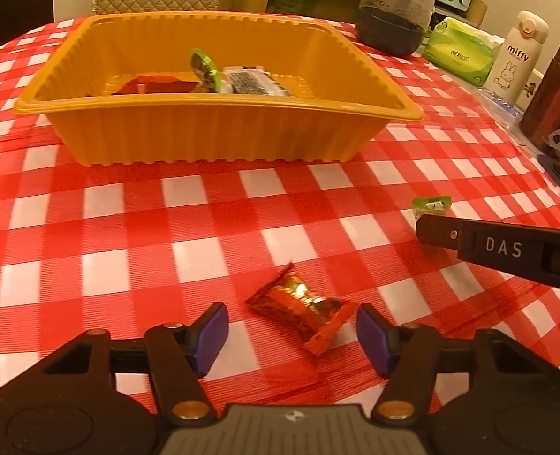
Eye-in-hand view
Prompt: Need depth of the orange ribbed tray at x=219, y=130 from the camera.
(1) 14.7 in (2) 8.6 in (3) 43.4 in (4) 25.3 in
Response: 2

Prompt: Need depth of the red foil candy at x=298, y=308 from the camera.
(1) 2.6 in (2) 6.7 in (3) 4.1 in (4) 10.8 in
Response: 2

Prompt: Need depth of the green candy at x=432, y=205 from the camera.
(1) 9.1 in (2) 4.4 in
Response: 1

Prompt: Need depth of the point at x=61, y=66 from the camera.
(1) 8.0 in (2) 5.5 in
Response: 1

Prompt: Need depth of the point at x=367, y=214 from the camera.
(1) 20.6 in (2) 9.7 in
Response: 2

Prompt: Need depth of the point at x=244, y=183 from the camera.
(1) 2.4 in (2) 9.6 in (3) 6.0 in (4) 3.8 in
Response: 2

